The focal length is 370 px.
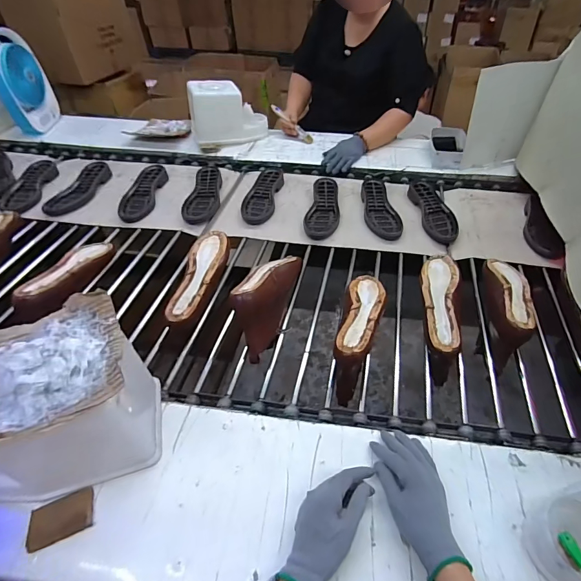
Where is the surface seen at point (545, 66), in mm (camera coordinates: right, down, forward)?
(711, -627, 918)

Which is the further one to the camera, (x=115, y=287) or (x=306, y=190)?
(x=306, y=190)

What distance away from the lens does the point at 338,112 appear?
1371 millimetres

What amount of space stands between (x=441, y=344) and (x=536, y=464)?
225 mm

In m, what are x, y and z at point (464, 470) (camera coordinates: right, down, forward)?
(0.253, 0.258, 0.517)

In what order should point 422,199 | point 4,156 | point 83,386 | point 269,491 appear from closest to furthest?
point 83,386, point 269,491, point 422,199, point 4,156

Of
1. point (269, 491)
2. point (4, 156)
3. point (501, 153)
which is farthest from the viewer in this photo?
point (4, 156)

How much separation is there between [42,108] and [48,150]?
182 mm

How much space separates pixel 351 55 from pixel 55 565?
58.77 inches

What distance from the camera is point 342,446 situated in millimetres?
561

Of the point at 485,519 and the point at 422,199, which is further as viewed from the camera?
the point at 422,199

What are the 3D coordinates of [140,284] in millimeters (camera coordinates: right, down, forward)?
(-334, -19, 890)

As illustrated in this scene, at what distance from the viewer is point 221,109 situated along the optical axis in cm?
119.5

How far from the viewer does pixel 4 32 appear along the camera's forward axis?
131.7cm

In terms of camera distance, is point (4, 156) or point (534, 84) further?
point (4, 156)

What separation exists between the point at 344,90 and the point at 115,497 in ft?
4.478

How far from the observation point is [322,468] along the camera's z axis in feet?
1.787

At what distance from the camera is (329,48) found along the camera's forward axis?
1.320 m

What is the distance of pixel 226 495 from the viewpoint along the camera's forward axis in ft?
1.759

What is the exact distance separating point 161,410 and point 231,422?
11.4cm

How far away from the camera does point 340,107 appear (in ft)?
4.461

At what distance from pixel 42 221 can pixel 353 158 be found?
90.3cm

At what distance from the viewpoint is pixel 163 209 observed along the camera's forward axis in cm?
109.4
